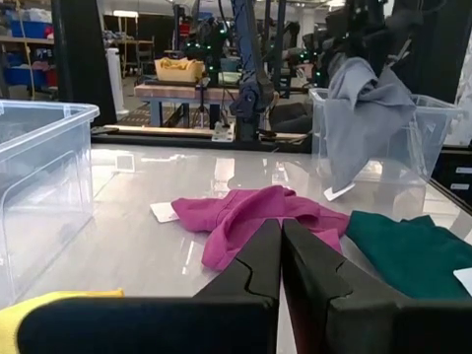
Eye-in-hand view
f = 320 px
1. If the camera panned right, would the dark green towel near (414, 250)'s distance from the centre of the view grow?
no
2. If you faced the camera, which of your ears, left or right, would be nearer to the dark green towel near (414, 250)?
left
